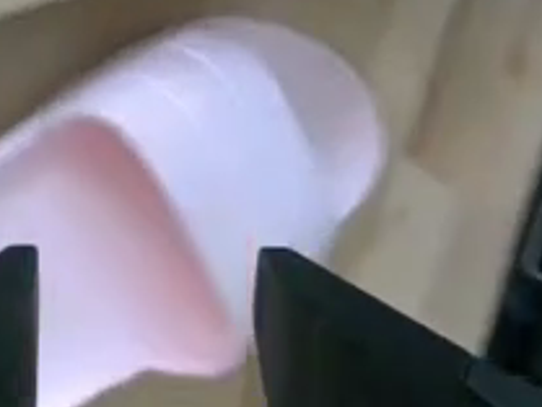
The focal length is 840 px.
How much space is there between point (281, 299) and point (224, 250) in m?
0.173

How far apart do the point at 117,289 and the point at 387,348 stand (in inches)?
7.96

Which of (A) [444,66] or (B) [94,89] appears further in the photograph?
(A) [444,66]

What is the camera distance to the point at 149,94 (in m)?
0.253

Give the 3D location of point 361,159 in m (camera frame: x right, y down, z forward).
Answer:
(0.033, -0.017, 0.337)

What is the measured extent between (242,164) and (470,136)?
19.1 centimetres

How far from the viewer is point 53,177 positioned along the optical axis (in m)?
0.259

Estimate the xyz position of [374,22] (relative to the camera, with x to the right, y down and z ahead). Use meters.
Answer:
(0.044, -0.080, 0.383)

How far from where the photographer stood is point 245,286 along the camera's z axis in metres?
0.271

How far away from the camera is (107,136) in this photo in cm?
26.0

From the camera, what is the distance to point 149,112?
25.2 cm

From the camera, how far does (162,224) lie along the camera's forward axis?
274 mm

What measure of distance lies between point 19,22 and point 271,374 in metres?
0.207

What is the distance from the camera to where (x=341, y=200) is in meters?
0.318

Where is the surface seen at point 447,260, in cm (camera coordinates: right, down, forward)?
(8.0, 2.6, 42.8)

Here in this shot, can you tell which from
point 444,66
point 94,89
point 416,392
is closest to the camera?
point 416,392

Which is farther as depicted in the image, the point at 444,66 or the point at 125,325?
the point at 444,66

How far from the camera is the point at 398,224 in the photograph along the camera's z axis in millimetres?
402

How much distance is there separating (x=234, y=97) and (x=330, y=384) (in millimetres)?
201

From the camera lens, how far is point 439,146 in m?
0.417

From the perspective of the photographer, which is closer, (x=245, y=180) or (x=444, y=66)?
(x=245, y=180)

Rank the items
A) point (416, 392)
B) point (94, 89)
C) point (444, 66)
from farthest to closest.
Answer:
point (444, 66) → point (94, 89) → point (416, 392)

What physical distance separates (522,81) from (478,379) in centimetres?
40.3
